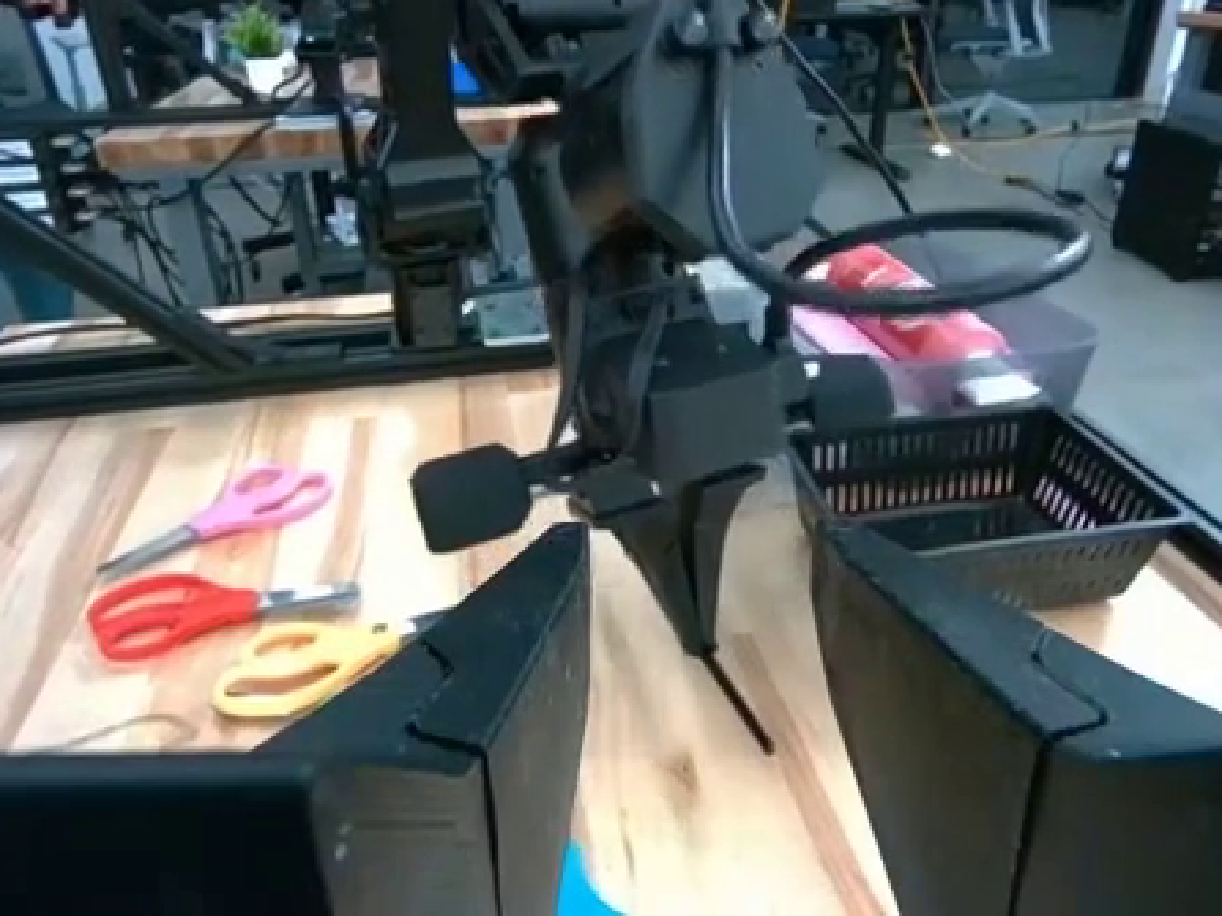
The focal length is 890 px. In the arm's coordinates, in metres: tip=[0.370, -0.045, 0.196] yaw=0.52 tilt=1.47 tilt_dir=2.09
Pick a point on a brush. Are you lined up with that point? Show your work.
Brush: pixel (739, 704)
Going straight down, the gripper lands: below the image
Error right in the image ~ 0.020 m
Error up in the image ~ 0.186 m
Image right, in the arm's axes = (cos(yaw), sin(yaw)) = (cos(0.52), sin(0.52)) = (0.868, 0.497)
Image up, in the arm's axes = (-sin(yaw), cos(yaw)) = (-0.497, 0.868)
Move = error right * image right + error up * image up = 0.020 * (0.868, 0.497) + 0.186 * (-0.497, 0.868) = (-0.075, 0.171) m
New position = tip + move = (0.370, -0.045) + (-0.075, 0.171) = (0.295, 0.126) m
Distance to move = sqrt((-0.075)**2 + 0.171**2) = 0.187 m
Lined up (within 0.02 m)? 0.187 >= 0.02, so no
